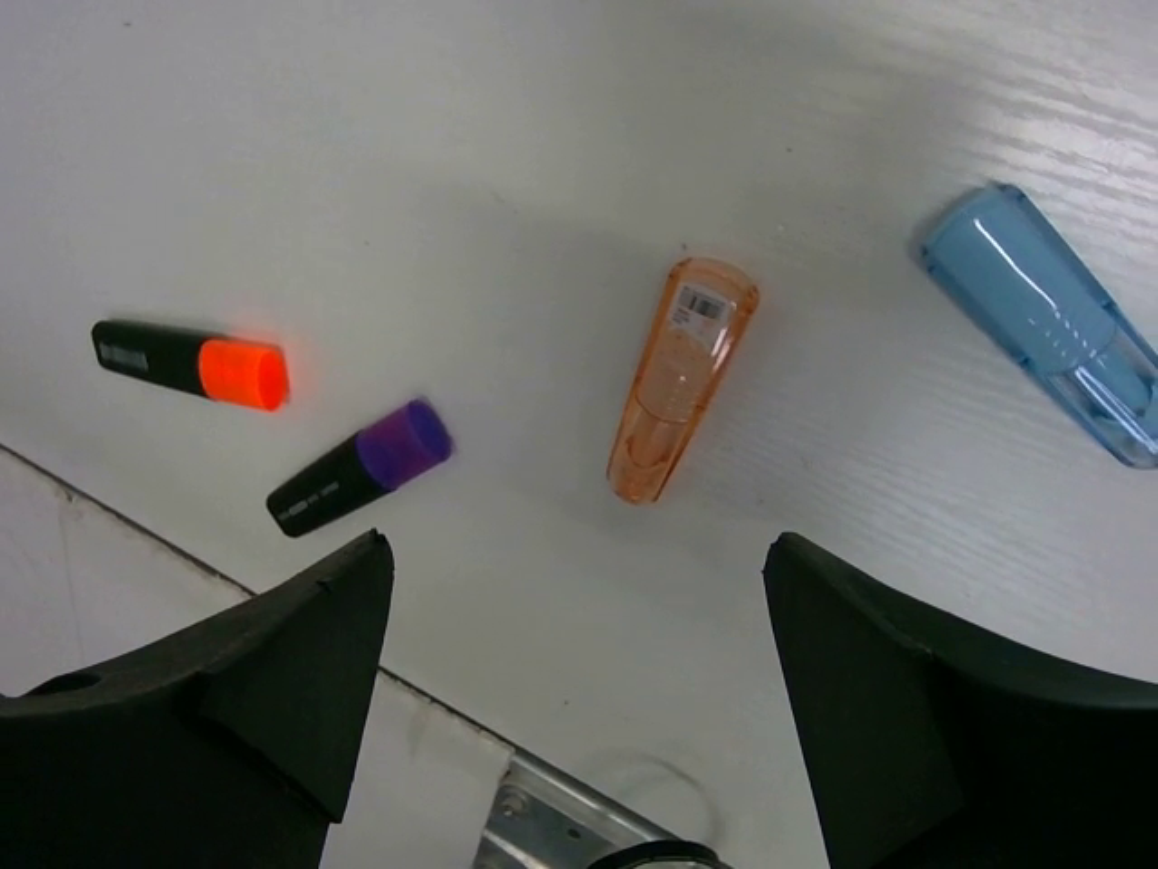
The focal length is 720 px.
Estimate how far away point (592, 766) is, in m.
0.312
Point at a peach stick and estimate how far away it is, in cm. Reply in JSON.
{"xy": [679, 381], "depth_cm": 21.8}
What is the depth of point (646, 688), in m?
0.284
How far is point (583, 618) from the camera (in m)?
0.283
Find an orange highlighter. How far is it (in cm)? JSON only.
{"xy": [190, 362], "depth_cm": 29.5}
